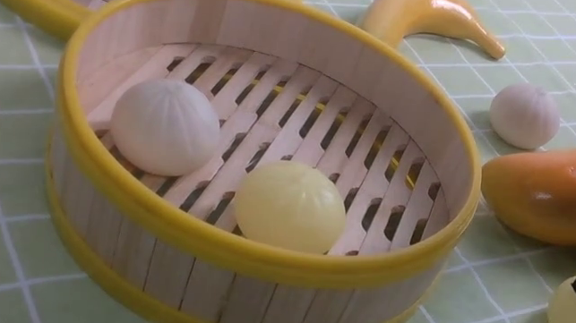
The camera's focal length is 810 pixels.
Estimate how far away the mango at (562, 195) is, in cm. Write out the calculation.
True size ≈ 6.2 cm
Edges: (562, 149), (562, 245)
Size in pixels = 245 − 149 = 96 px
Depth = focal length × true size / size in pixels = 810 × 6.2 / 96 = 52.3 cm
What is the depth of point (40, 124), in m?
0.439
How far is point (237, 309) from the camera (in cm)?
36.2
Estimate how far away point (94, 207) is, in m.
0.357
